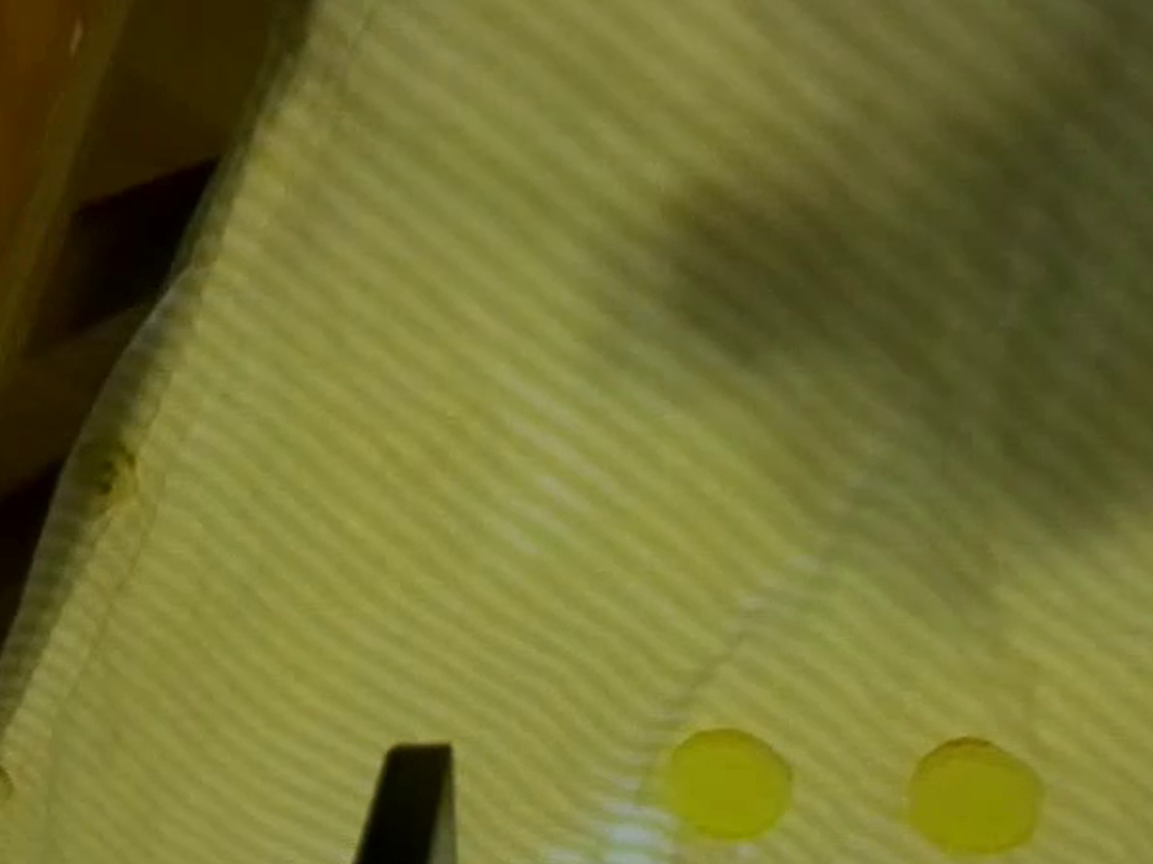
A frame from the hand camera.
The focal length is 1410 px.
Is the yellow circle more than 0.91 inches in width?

Yes

